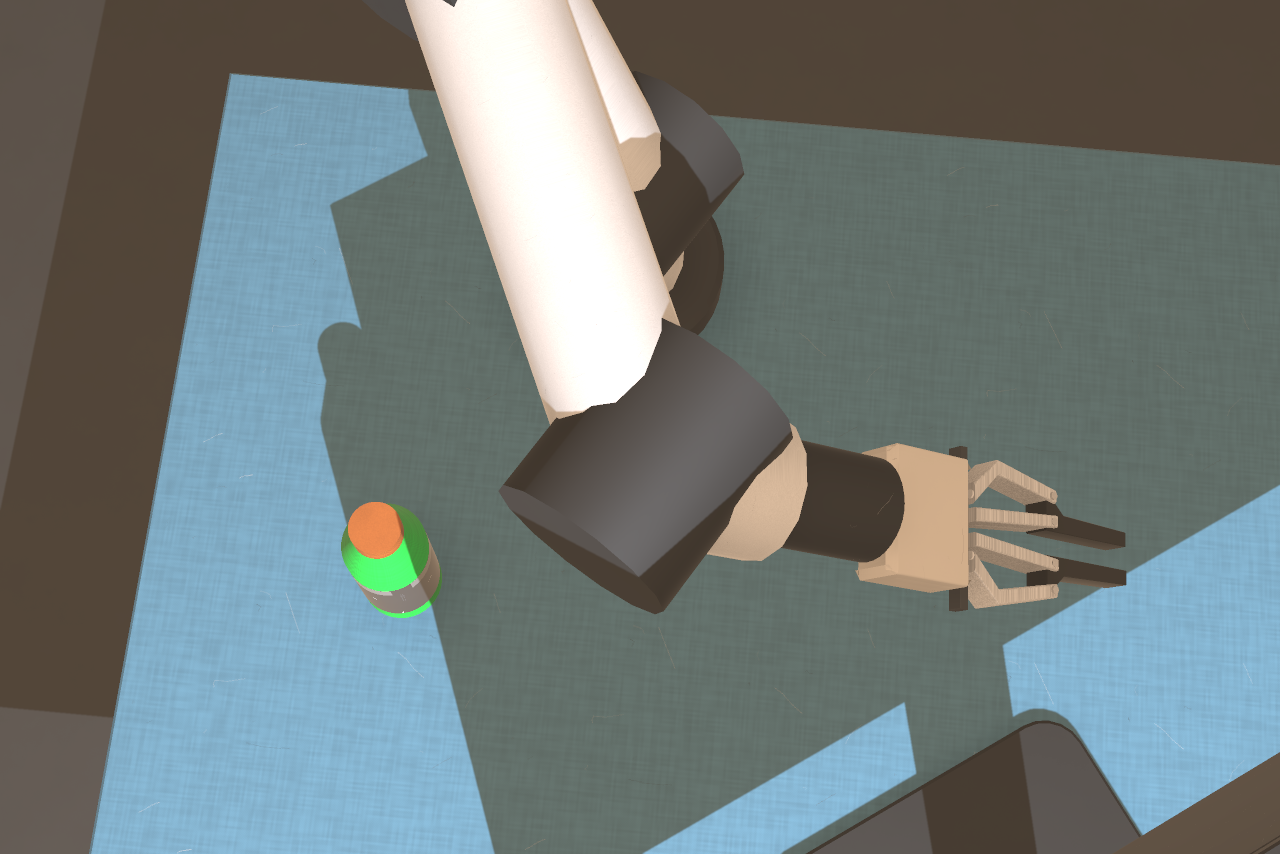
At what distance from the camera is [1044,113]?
6.675 feet

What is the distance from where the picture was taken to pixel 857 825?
107.7cm

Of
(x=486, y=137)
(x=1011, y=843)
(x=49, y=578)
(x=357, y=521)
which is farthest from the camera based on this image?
(x=49, y=578)

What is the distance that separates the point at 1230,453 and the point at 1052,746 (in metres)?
0.23

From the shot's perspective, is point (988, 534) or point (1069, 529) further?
point (988, 534)

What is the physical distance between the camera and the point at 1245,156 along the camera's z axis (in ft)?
6.63

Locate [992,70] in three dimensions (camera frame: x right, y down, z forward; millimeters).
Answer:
(405, -409, 2050)

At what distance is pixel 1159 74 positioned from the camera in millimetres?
2051

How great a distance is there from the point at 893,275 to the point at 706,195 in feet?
0.66

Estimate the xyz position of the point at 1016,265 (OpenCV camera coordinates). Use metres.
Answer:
(0.252, -0.108, 1.197)

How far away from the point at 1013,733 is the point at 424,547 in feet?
1.24

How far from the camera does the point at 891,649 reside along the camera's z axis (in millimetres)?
1119

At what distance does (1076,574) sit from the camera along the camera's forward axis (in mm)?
1015

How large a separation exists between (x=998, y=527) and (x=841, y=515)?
0.465 ft

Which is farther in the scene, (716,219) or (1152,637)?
(716,219)

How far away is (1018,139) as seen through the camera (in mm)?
2025

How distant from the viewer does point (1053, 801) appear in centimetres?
108.2
